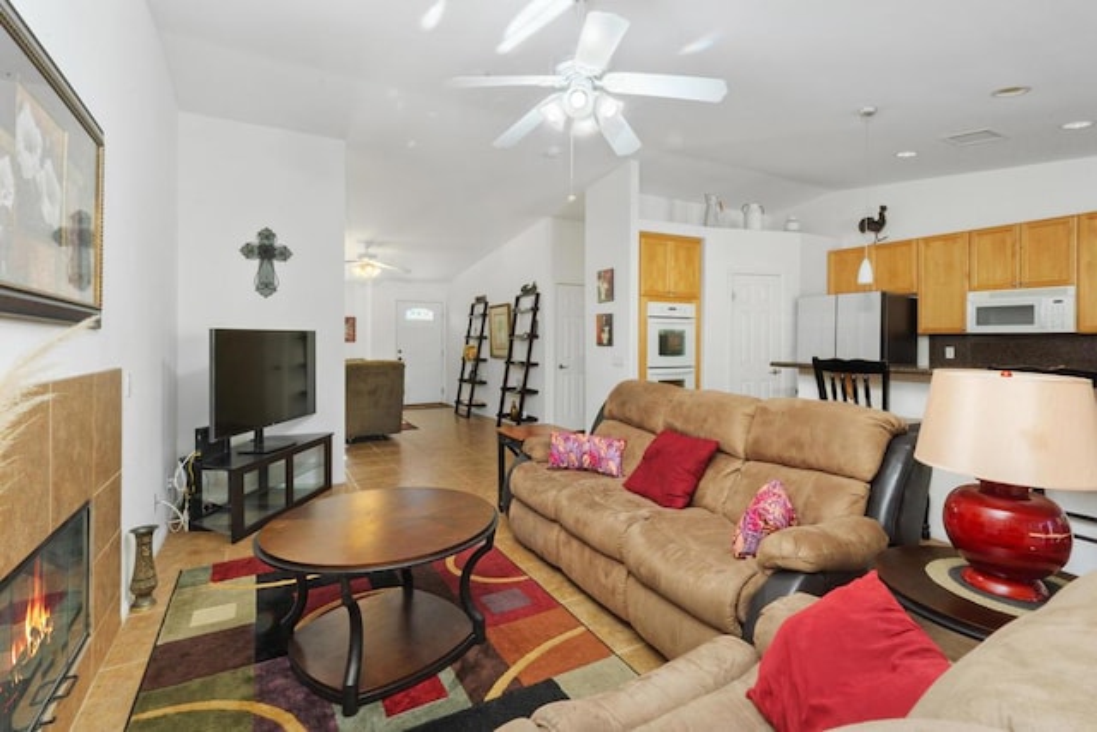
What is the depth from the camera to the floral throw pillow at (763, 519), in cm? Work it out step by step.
Opposite edges: (731, 548), (791, 501)
True span across the line of sight ~ 28.8 cm
Apparent span = sqrt((791 - 731)**2 + (548 - 501)**2) = 76 px
Focal length ~ 540 px
Depth = focal length * true span / apparent span = 540 * 28.8 / 76 = 204.6 cm
